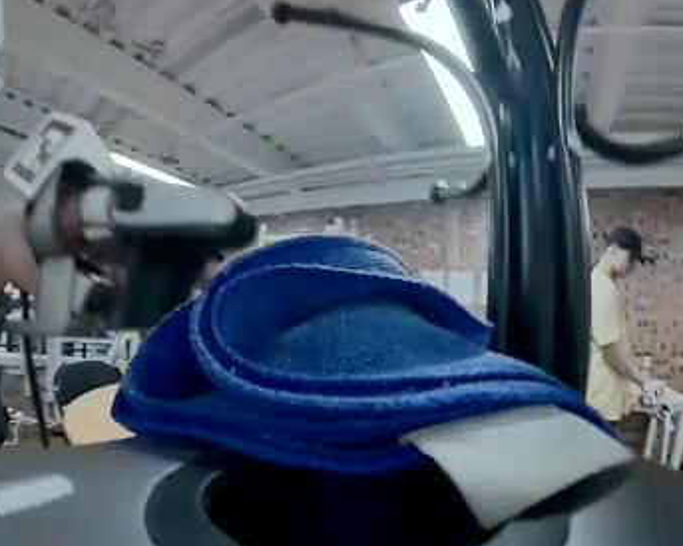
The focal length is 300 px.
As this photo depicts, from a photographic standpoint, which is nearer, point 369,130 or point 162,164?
point 369,130

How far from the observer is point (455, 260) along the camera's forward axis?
8.129ft

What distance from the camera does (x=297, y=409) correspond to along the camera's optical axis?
0.239 feet

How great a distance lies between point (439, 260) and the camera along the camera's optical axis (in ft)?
8.38

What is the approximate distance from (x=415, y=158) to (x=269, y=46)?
1423 millimetres

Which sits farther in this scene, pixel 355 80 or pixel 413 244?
pixel 413 244

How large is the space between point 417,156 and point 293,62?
1224 mm

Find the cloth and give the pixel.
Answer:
(313,353)

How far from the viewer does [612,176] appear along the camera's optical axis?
180.7 cm

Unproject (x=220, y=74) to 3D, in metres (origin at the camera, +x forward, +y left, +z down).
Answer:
(2.056, 0.998, -1.560)

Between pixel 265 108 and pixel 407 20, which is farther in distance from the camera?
pixel 265 108

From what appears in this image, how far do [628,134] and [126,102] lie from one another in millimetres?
3773

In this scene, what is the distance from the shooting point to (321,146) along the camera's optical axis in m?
3.07

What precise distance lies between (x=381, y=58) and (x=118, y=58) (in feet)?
6.52

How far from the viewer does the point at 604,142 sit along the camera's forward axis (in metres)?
0.12

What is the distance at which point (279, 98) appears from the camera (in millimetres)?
2308

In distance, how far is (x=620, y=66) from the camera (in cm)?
104.4

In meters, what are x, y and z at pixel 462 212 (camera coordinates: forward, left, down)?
(2.507, -1.081, -0.541)

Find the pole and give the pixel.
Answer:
[530, 194]
